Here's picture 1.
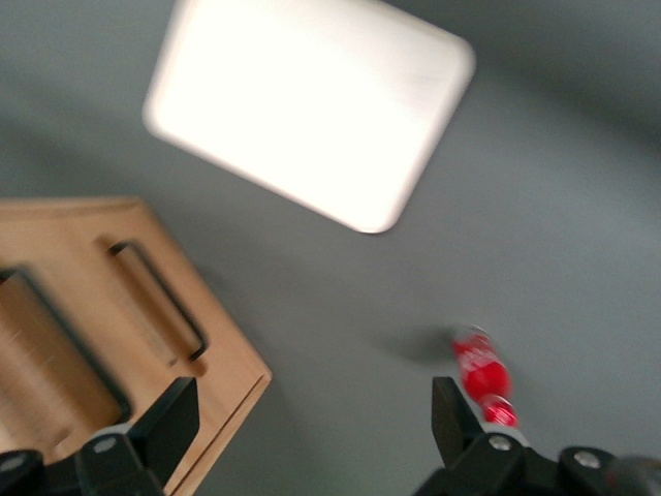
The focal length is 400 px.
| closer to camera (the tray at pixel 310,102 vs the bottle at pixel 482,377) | the bottle |
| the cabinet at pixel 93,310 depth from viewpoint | 39.8cm |
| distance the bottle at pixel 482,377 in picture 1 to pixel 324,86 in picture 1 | 41.4cm |
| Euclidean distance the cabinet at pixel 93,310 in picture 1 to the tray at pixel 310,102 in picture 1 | 36.2cm |
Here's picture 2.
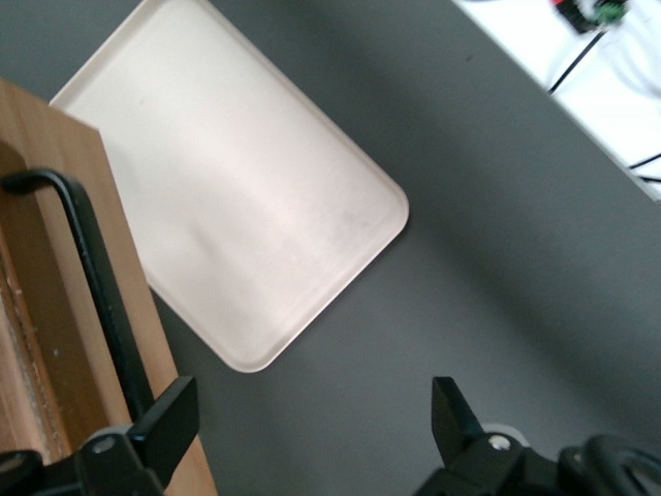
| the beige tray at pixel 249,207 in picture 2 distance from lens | 45.1cm |
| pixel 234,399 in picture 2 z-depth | 45.5cm |
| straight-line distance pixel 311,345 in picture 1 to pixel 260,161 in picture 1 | 28.0cm |
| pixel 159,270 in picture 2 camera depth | 45.6cm |
